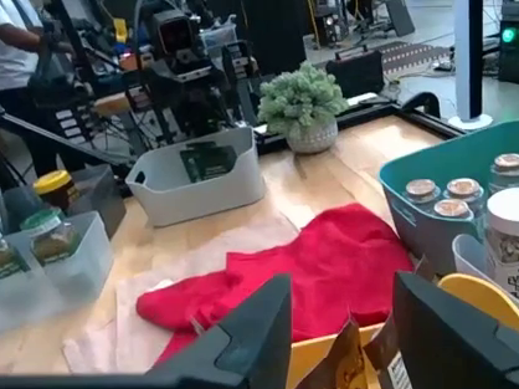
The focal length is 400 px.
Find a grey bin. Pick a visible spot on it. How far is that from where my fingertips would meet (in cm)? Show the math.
Where the fingertips would meet: at (341, 293), depth ≈ 10.9 cm
Grey bin: at (198, 198), depth ≈ 59.8 cm
Ahead = object depth − fingertip depth = 59.8 − 10.9 = 48.9 cm
Right of the fingertips ≈ -16.5 cm
Down from the fingertips ≈ -5.7 cm
Distance = √(ahead² + right² + down²) = √(48.9² + (-16.5)² + (-5.7)²) = 51.9 cm
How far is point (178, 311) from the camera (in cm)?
39.5
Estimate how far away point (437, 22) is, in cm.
498.2
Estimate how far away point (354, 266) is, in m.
0.394
